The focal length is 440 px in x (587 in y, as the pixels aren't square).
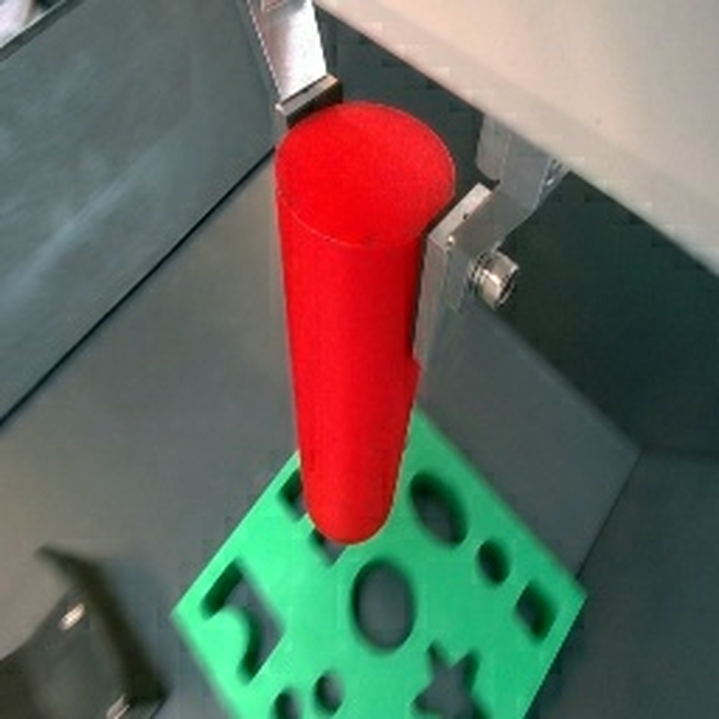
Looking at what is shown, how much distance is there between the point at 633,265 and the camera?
345 millimetres

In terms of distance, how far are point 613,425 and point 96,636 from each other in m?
0.479

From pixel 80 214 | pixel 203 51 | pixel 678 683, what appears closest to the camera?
pixel 678 683

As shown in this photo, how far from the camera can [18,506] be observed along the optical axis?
0.433 metres

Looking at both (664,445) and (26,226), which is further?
(26,226)

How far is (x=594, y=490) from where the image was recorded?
0.412 meters

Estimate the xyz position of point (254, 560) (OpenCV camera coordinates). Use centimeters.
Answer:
(-7.9, 12.3, 35.7)

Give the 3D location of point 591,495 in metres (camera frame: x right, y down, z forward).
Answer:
(0.226, 0.096, 0.410)

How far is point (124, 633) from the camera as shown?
1.210 feet

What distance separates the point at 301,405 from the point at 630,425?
37.7cm

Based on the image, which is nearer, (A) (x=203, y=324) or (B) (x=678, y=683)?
(B) (x=678, y=683)

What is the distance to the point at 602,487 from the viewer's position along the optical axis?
412 mm

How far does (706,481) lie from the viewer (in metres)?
0.362

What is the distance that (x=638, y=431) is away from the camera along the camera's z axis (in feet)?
1.352

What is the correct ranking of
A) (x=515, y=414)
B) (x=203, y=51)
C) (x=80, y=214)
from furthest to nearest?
(x=203, y=51) → (x=80, y=214) → (x=515, y=414)

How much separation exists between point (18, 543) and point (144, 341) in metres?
0.188

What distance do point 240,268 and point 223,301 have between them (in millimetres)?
38

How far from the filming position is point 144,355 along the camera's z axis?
0.483 meters

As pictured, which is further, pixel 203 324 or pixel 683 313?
pixel 203 324

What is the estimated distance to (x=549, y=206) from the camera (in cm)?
38.2

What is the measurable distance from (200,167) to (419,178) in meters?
0.473

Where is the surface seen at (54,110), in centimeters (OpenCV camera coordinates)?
(-31.4, -19.7, 45.9)

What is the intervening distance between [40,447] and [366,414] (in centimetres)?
44.6
